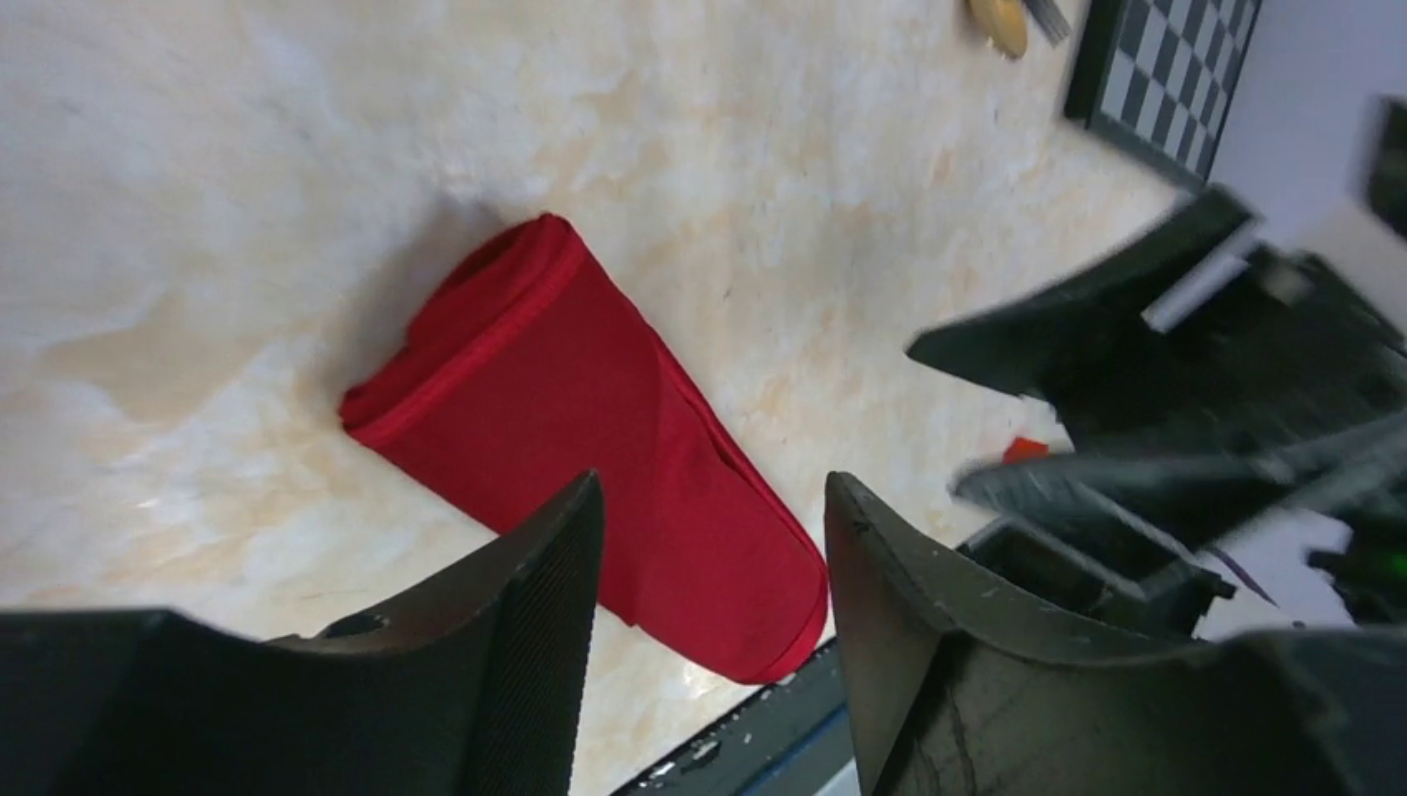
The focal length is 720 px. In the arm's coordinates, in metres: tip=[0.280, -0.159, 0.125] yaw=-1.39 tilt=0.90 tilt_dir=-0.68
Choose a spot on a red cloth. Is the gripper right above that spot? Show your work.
Red cloth: at (535, 390)
Going straight down, the gripper lands at: (505, 392)
Offset right in the picture ≈ 0.011 m
Offset up in the picture ≈ -0.002 m
Picture right, in the arm's axes = (cos(yaw), sin(yaw)) = (cos(-1.39), sin(-1.39)) = (0.180, -0.984)
Picture up, in the arm's axes = (-sin(yaw), cos(yaw)) = (0.984, 0.180)
Move = offset right × picture right + offset up × picture up = 0.011 × (0.180, -0.984) + (-0.002) × (0.984, 0.180) = (0.000, -0.011) m
Target = tip + move = (0.280, -0.159) + (0.000, -0.011) = (0.280, -0.170) m
Length of the move = √(0.000² + (-0.011)²) = 0.011 m
Lined up (within 0.02 m)? 0.011 < 0.02, so yes
